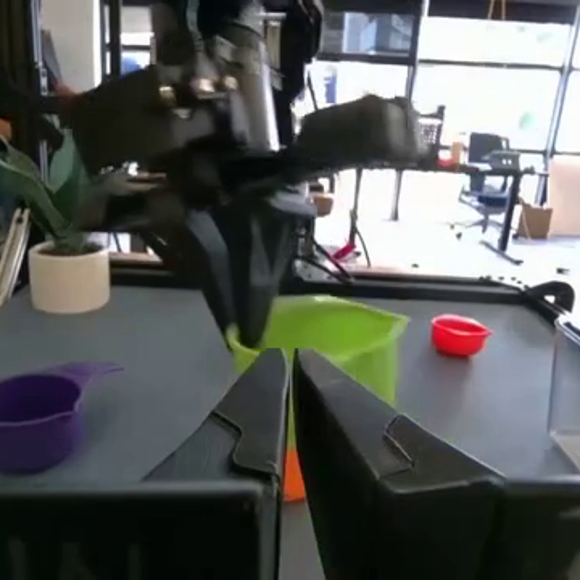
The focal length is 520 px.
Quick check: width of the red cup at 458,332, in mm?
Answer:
I'd say 58 millimeters.
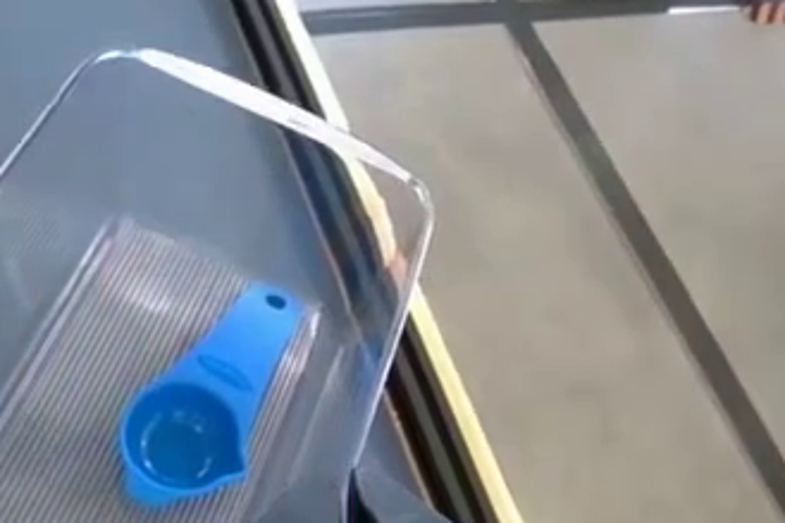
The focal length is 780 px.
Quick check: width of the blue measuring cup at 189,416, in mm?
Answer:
I'd say 44 millimeters.
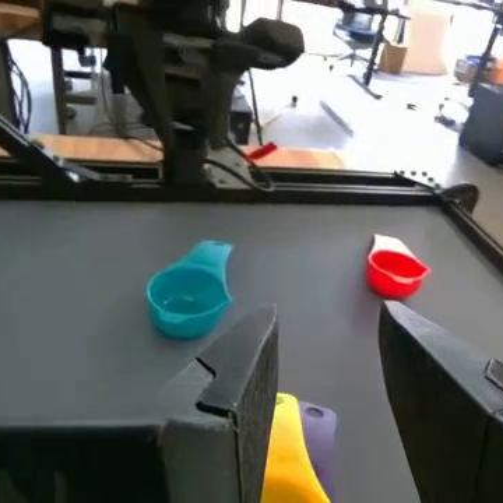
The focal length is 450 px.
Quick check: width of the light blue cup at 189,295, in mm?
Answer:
I'd say 66 millimeters.
